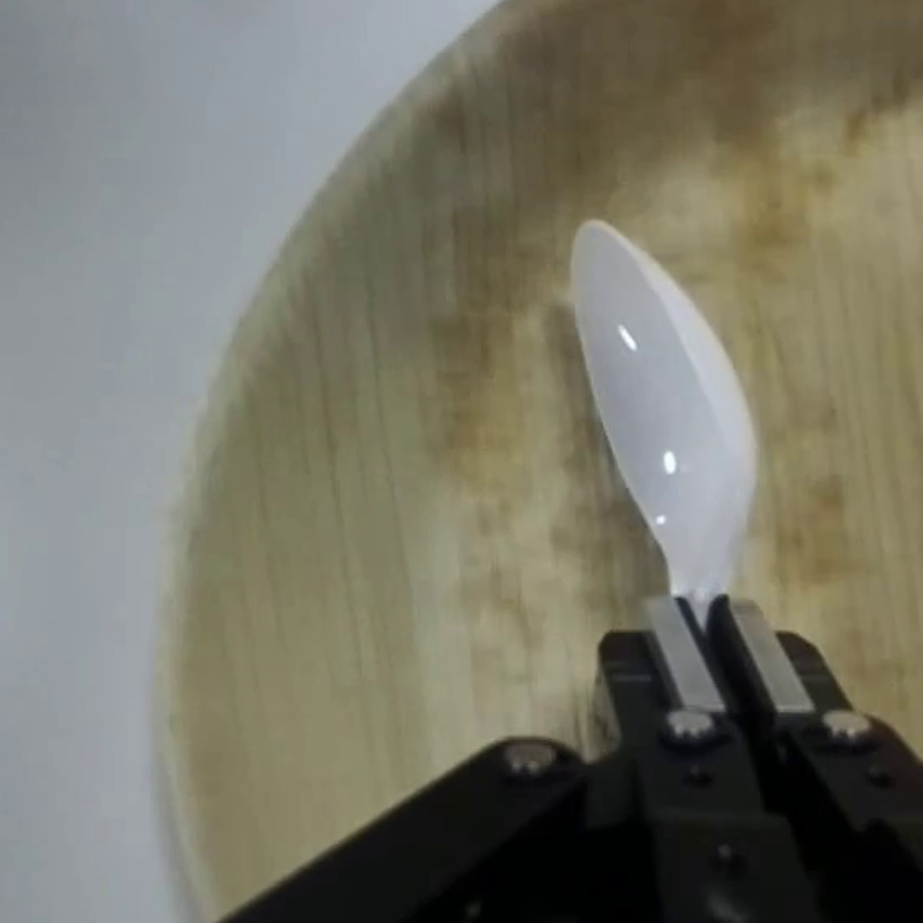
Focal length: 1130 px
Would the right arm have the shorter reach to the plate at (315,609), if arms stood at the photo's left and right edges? no
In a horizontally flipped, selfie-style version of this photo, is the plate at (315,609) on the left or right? right
